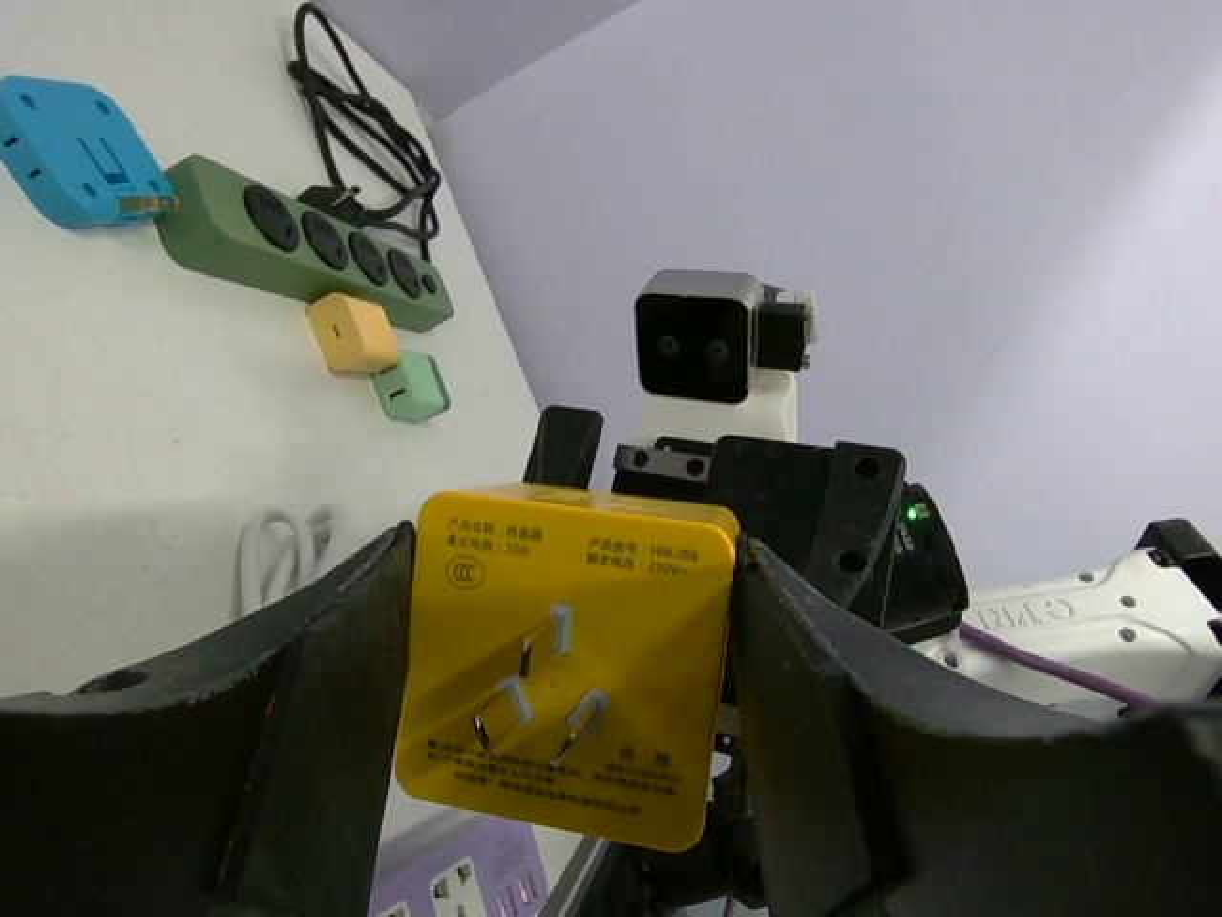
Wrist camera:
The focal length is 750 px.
Relative to the camera, the purple power strip sits at a depth of 13.8 inches.
For the yellow plug near (354, 335), the width is 1.7 inches.
The adapter near (73, 151) sits 11.6 inches from the camera.
The distance from the camera to the yellow plug near (354, 335) comes out to 16.9 inches.
